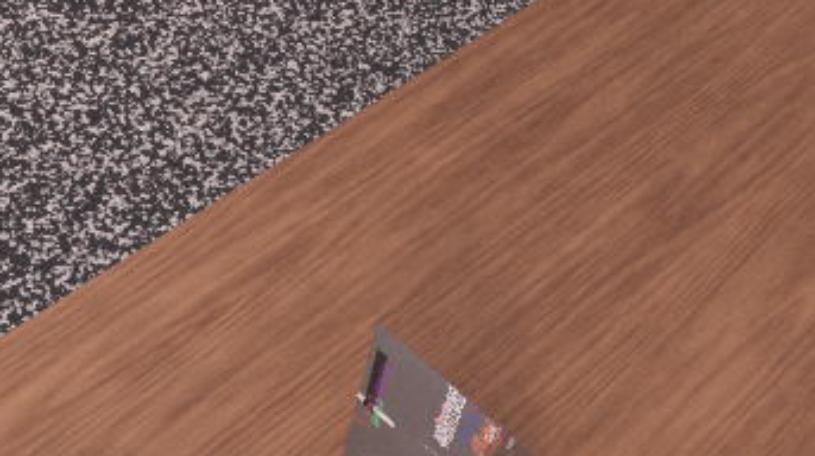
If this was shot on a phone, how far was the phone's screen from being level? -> 43 deg
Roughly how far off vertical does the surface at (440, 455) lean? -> 0 deg
